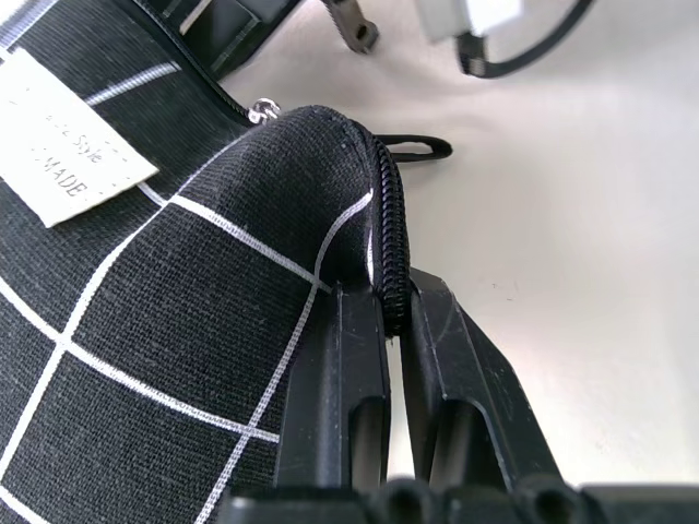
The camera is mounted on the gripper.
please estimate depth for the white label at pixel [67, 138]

10.2 cm

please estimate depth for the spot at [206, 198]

8.8 cm

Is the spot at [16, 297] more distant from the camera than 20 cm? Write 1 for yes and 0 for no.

0

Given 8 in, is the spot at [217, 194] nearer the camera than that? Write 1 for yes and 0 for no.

1

